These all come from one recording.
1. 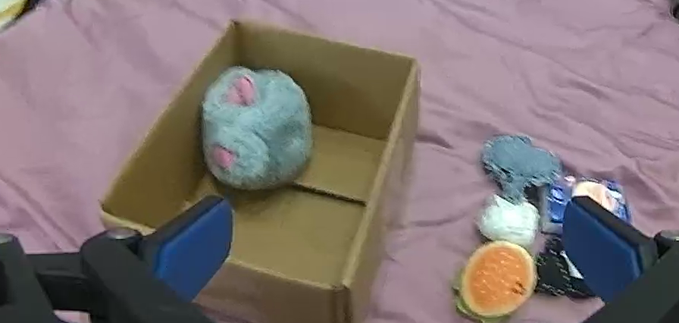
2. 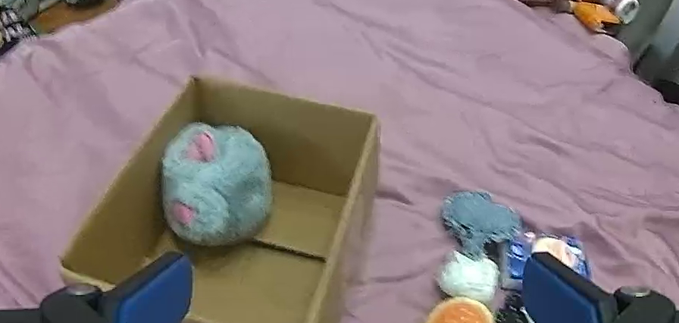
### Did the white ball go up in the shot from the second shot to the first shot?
yes

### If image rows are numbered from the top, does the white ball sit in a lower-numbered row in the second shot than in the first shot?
no

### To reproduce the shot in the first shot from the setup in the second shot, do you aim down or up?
down

